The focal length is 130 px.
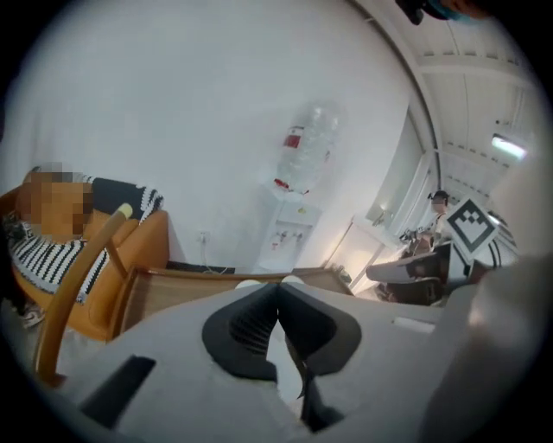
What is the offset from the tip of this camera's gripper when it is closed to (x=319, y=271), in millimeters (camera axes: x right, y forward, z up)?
(154, 356, -144)

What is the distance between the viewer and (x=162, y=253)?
665mm

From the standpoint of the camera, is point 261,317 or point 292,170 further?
point 292,170

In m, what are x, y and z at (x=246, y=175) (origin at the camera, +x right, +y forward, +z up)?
(-0.181, 0.745, 0.267)

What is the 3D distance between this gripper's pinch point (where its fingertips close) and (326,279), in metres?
0.414

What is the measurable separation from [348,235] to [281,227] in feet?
3.451

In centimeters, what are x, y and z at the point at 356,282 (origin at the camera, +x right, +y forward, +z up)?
(84.7, 118.7, -67.1)

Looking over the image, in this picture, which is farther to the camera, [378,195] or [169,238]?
[378,195]

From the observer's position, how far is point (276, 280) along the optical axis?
36.8 cm

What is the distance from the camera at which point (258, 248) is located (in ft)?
2.280

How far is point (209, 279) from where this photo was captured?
289 millimetres

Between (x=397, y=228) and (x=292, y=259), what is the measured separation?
9.519ft

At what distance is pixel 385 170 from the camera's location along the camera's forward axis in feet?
3.858

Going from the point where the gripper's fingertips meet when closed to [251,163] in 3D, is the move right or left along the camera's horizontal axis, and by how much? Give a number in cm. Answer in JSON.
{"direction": "left", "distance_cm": 16.1}

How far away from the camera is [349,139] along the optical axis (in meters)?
0.849

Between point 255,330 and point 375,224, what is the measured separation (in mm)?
1913

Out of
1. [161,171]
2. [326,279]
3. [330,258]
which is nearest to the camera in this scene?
[326,279]

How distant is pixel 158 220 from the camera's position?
57.3cm

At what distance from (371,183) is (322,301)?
152.7 cm

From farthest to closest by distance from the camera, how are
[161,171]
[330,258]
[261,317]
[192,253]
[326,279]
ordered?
[330,258] > [192,253] > [161,171] > [326,279] > [261,317]

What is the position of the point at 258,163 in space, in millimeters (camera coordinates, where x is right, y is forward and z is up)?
(-109, 737, 333)

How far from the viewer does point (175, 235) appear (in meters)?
0.765

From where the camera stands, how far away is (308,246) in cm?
124.6

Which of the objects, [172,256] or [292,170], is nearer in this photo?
[292,170]

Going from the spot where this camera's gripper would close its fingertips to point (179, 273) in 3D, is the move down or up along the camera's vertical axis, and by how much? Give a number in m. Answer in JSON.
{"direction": "down", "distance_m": 0.077}

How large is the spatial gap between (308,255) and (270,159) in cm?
100.7

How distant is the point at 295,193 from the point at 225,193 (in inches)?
16.49
